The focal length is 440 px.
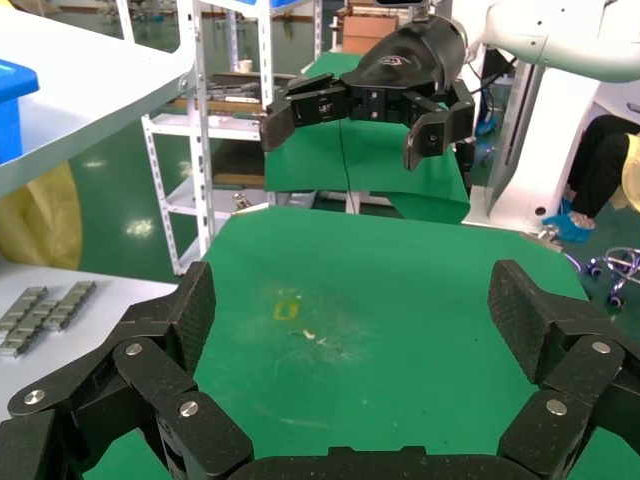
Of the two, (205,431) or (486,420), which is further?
(486,420)

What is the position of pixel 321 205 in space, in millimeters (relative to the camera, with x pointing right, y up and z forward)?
(7, 179, 2268)

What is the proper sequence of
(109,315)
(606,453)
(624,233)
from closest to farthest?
(606,453) → (109,315) → (624,233)

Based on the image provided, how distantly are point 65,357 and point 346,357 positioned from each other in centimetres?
39.1

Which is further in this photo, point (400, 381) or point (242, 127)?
point (242, 127)

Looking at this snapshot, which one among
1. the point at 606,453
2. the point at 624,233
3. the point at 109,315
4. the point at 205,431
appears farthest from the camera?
the point at 624,233

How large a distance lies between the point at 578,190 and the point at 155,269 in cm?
174.9

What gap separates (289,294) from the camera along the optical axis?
0.607 meters

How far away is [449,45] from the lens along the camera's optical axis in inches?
14.32

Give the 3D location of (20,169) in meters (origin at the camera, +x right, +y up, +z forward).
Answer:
(-0.215, 0.051, 0.310)

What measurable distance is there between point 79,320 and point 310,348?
1.240 ft

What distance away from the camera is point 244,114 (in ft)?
4.778

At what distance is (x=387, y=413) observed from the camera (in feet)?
1.510

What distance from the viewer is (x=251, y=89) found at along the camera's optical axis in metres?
1.537

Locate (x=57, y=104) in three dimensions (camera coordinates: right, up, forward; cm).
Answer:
(-25.8, 13.3, 42.5)

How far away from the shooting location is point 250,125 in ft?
4.671

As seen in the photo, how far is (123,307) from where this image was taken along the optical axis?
69.4cm

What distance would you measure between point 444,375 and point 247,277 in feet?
0.986

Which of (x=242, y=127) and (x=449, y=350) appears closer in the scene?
(x=449, y=350)

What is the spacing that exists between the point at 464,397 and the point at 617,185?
4.953 feet

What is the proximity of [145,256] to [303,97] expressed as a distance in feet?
5.740

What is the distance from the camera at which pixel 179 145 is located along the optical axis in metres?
2.778

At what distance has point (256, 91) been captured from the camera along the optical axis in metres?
1.514
